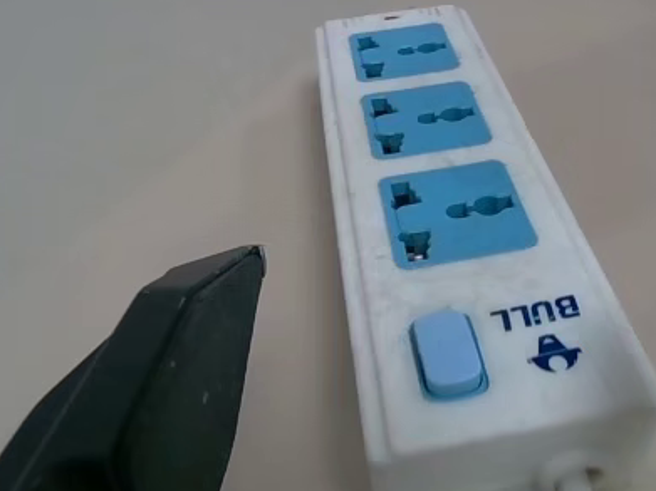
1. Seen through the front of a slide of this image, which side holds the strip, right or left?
right
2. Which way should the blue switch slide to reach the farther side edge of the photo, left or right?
left
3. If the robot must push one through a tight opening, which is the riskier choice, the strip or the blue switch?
the strip
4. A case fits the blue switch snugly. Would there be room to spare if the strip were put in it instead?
no
